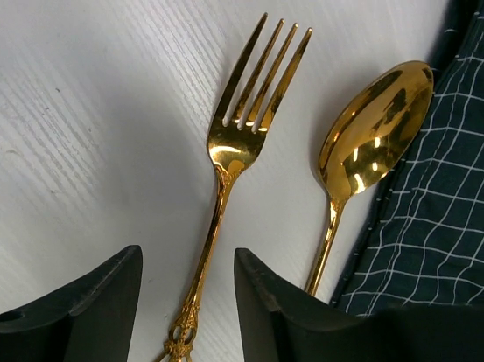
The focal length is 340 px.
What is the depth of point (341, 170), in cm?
15.6
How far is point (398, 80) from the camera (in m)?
0.133
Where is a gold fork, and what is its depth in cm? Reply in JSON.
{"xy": [235, 143], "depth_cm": 15.7}
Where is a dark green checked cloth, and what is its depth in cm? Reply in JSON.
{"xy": [418, 254], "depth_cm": 19.1}
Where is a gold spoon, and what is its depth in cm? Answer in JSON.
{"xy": [377, 126], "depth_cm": 14.0}
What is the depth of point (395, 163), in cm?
15.8
